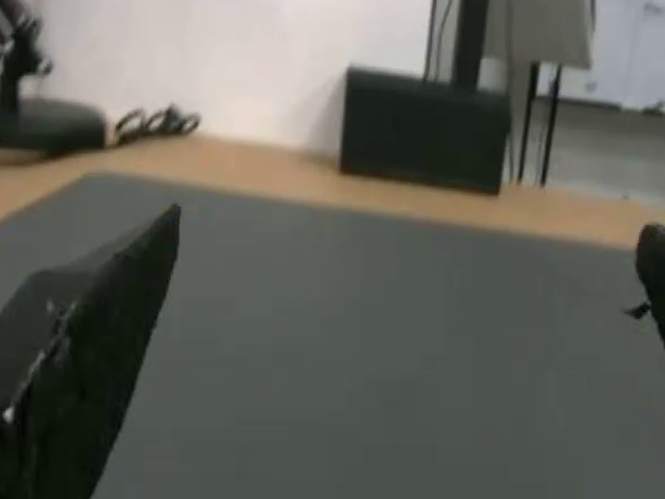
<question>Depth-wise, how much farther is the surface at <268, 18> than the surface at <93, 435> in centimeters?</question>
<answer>68.8 cm.</answer>
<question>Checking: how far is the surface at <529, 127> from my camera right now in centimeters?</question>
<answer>277.7 cm.</answer>
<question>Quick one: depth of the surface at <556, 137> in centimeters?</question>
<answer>288.0 cm.</answer>
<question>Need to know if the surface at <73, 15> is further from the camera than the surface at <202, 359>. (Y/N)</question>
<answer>Y.</answer>
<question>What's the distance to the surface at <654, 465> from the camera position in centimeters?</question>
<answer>25.6 cm.</answer>
